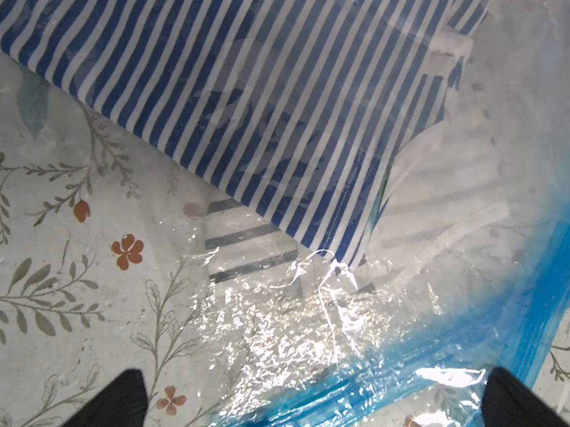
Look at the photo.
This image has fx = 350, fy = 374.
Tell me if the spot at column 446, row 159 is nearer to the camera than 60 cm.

yes

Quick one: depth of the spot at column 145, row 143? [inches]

7.9 in

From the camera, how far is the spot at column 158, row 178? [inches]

7.9 in

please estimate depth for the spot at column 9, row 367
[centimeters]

19.1 cm

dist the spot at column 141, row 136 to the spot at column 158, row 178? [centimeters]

2.4 cm

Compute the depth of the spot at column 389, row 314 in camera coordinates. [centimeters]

21.9 cm

